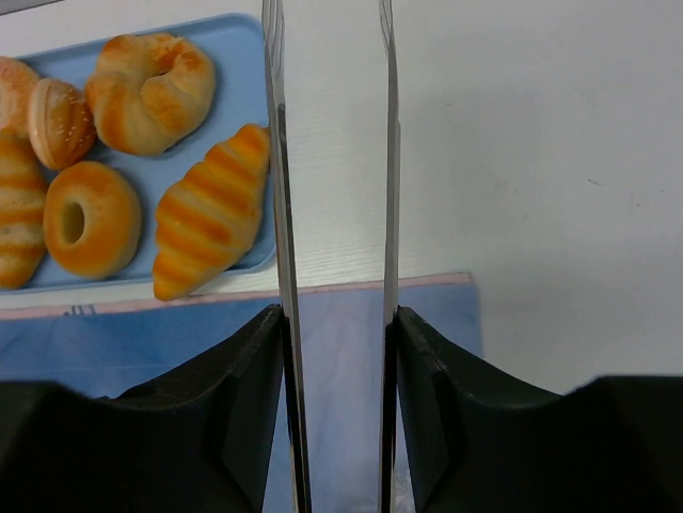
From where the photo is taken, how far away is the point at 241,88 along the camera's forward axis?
358 mm

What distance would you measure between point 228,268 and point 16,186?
0.190 meters

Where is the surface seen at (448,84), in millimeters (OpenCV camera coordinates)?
(87, -133, 327)

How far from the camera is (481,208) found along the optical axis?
317 mm

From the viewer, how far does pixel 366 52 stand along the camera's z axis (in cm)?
34.1

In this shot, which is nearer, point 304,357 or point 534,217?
point 534,217

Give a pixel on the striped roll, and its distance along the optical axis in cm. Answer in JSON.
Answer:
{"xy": [211, 211], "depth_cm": 30.1}

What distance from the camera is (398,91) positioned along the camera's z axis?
1.096ft

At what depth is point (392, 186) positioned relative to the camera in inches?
12.88

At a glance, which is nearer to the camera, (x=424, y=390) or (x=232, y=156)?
(x=424, y=390)

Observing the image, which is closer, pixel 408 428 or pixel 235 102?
pixel 408 428

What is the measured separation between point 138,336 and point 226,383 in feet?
1.051

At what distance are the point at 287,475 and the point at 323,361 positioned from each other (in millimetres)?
94

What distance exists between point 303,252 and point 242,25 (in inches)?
8.06

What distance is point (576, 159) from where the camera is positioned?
0.307 m

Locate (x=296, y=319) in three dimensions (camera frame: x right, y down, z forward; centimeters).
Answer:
(-3.2, 4.9, 32.4)

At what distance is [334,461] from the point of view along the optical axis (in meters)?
0.324

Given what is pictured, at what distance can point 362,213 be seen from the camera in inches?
13.15
